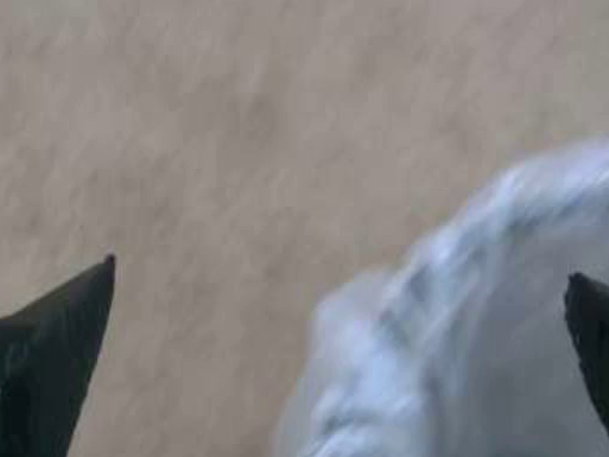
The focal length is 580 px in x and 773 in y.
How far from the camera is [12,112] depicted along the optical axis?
58.1cm

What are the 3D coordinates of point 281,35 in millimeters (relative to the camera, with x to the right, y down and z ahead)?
(-23, -141, 586)

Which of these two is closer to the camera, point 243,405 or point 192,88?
point 243,405

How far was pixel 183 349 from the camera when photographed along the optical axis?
455 millimetres

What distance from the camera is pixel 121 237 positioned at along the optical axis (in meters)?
0.496

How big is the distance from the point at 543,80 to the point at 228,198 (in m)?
0.314

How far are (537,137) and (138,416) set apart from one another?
0.400 metres

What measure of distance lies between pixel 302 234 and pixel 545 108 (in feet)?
0.840

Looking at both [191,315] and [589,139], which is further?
[589,139]

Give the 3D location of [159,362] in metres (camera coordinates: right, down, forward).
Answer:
(-0.114, 0.080, 0.451)

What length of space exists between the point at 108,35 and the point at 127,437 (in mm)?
312

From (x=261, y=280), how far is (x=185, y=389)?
90 mm

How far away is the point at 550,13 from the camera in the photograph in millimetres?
598

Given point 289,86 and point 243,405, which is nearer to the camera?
point 243,405

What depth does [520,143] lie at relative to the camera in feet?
1.795

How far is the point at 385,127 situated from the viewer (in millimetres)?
534

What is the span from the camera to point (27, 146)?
557 millimetres

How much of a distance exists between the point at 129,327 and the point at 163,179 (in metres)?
0.106

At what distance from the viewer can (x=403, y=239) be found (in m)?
0.487

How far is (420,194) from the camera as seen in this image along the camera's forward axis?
0.504 metres

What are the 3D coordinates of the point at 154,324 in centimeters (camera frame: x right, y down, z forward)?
(-12.1, 5.9, 46.3)
